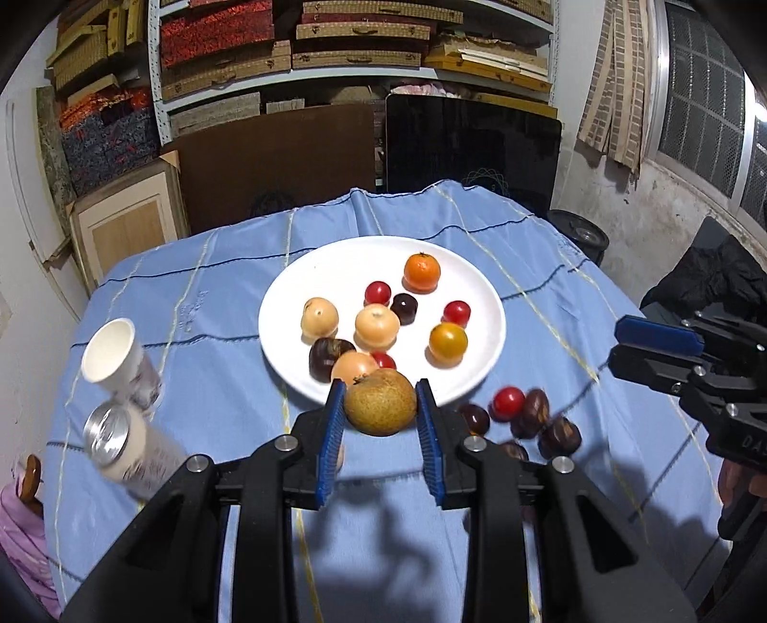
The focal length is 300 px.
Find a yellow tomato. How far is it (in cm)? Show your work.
Location: (447, 343)
Edges: (448, 322), (448, 364)
Size in pixels = 364 − 322 = 42 px
Physical size ≈ 3.9 cm
Distance from the camera = focal length × physical size ÷ size in pixels = 300 × 3.9 ÷ 42 = 27.9 cm
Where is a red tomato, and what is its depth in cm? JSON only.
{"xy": [509, 404], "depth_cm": 23.1}
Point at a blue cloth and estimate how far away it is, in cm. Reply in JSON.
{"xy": [552, 269], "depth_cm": 38.9}
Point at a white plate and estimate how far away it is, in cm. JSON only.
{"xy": [475, 364], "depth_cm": 26.8}
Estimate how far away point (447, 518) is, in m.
0.184
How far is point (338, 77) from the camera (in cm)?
93.1
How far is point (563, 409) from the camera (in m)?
0.246
